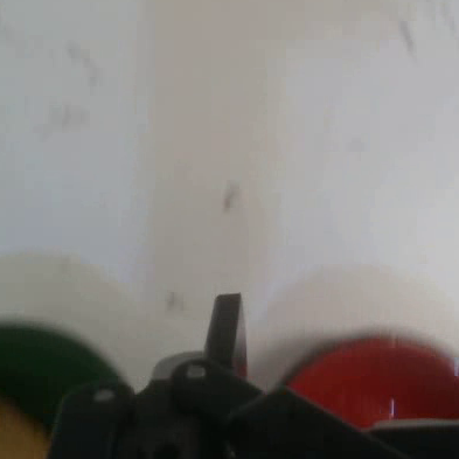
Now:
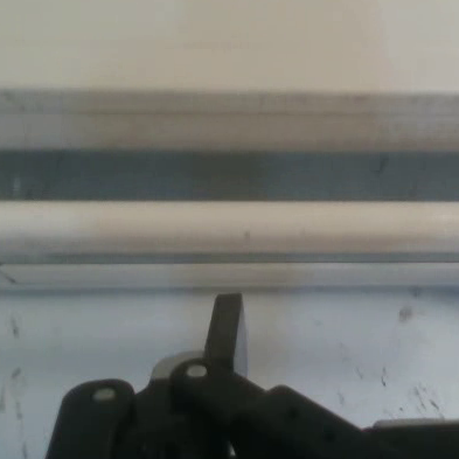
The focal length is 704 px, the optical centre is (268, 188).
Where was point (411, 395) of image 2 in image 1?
out of view
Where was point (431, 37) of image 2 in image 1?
out of view
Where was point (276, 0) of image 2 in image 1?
out of view
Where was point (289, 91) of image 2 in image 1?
out of view
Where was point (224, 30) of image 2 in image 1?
out of view
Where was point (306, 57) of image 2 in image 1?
out of view
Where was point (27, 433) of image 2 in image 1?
out of view
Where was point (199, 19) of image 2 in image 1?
out of view
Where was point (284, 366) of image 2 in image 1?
out of view
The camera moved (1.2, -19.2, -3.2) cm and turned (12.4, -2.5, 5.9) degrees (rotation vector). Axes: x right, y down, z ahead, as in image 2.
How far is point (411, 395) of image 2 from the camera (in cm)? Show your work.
Match in image 1: out of view, so can't triangulate
Depth by eye ≈ 52.8 cm
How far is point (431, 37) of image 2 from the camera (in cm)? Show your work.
Match in image 1: out of view, so can't triangulate
Depth by eye ≈ 29.8 cm
